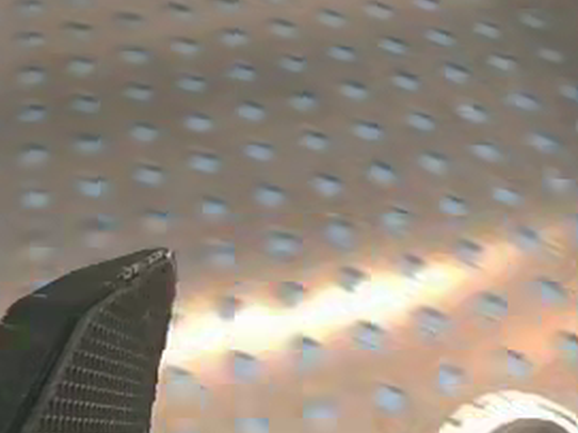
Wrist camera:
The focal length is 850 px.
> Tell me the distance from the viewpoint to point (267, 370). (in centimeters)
21.5 cm
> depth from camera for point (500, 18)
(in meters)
0.280 m
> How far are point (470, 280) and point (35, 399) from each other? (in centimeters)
17.3 cm
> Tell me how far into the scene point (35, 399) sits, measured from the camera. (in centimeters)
7.1 cm
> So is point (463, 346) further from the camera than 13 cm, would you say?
yes
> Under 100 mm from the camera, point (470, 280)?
no
